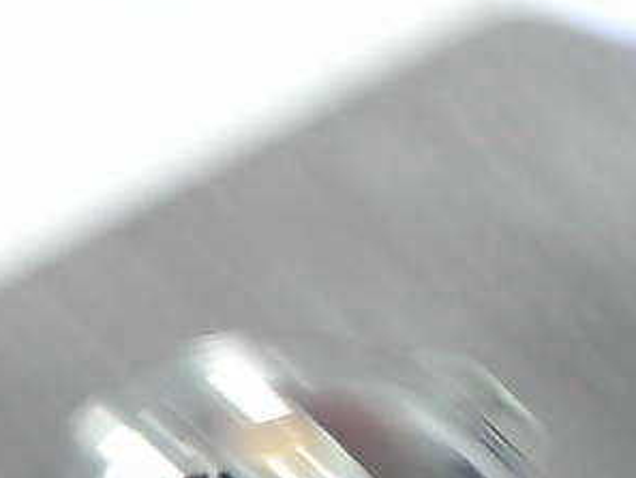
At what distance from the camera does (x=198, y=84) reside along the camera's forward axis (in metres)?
0.984

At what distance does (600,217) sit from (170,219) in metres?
0.388

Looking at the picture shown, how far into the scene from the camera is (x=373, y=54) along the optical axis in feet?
3.784

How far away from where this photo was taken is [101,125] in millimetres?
918

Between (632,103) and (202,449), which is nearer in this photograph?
(202,449)

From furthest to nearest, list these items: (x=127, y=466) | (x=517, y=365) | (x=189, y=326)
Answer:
(x=189, y=326), (x=517, y=365), (x=127, y=466)

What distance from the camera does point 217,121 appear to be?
1.025 meters

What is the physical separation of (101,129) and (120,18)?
10.5cm

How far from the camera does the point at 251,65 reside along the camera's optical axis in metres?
1.027

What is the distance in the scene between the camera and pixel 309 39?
1.072 m

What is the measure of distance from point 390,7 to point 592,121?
270 mm

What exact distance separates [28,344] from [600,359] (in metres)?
0.452

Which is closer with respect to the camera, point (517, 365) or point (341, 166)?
point (517, 365)

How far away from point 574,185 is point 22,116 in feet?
1.652

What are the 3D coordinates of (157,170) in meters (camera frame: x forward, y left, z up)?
(0.989, 0.164, 0.071)

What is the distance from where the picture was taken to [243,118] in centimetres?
105.1

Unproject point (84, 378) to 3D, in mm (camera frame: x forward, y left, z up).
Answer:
(753, 185, -110)

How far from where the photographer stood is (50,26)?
833mm

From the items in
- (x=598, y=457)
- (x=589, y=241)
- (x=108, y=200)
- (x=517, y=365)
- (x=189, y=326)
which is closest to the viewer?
(x=598, y=457)

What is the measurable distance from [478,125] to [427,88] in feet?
0.324

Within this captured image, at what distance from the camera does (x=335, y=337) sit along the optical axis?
77.7cm

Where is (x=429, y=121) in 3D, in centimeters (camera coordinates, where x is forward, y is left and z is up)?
(104.3, -11.4, 12.2)

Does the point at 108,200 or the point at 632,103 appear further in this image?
the point at 632,103
